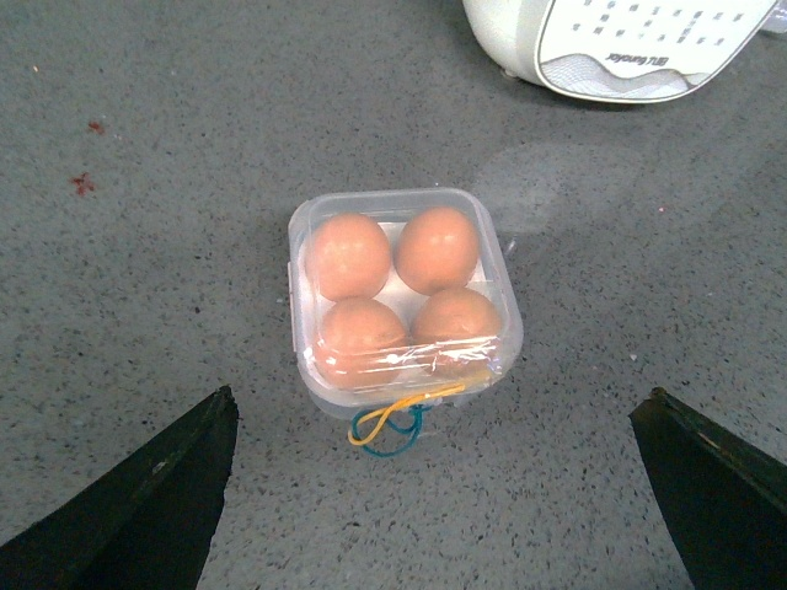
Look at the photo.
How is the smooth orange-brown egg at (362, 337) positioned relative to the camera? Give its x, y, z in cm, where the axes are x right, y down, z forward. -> (-1.3, 1.5, 20.5)
